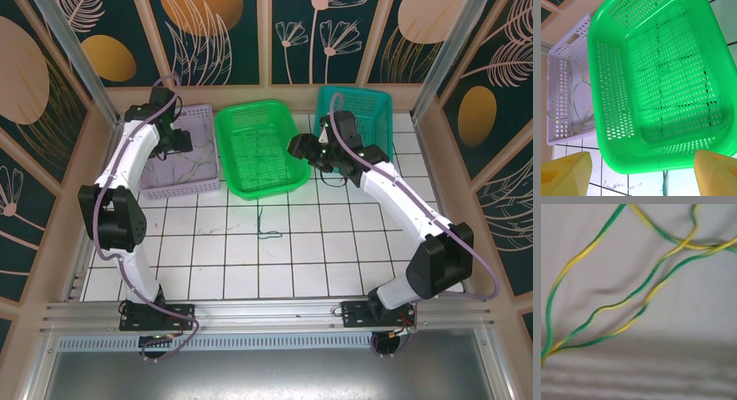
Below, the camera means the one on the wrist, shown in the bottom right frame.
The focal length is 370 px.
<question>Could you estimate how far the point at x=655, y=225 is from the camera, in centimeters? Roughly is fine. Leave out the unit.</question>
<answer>25</answer>
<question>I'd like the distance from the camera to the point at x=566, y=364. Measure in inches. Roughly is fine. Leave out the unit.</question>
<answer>10</answer>
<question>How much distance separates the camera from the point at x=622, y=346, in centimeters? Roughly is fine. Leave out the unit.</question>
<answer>26</answer>
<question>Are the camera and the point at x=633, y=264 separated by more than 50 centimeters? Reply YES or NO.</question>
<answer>NO</answer>
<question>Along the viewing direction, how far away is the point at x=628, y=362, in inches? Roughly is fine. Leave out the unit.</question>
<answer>10</answer>
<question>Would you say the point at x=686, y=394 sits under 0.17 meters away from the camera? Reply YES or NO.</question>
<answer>NO</answer>
